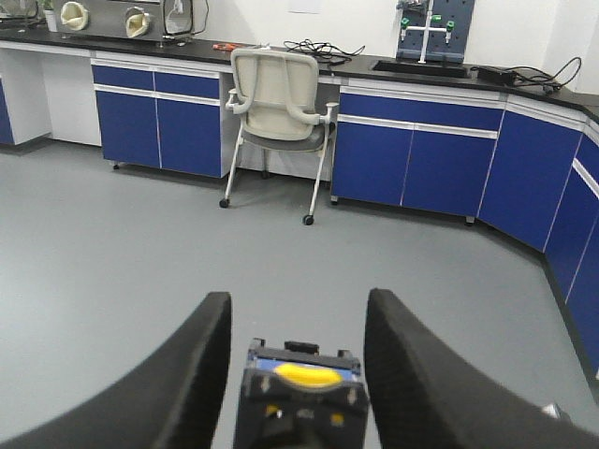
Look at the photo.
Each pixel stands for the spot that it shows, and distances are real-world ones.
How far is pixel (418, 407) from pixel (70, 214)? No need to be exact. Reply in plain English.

About 2.6 meters, straight-line.

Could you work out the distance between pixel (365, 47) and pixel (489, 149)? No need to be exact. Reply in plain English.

Estimated: 1.1 meters.

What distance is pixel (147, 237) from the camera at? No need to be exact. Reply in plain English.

Estimated at 2.2 meters.

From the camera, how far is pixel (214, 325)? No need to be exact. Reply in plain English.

0.1 meters or so.

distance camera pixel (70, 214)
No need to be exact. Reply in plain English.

Looks like 2.4 meters.

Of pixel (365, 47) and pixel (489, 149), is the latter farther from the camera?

no

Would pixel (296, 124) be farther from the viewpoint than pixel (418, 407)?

yes

